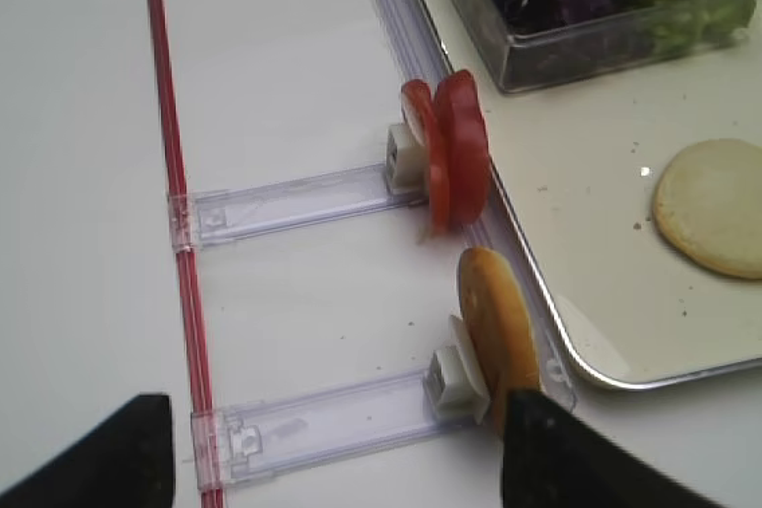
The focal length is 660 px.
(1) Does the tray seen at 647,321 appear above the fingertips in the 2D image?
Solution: yes
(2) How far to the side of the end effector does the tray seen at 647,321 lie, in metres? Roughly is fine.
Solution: right: 0.17
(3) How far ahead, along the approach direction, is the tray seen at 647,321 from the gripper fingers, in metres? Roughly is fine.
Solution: 0.21
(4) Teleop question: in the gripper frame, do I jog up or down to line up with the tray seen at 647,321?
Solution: down
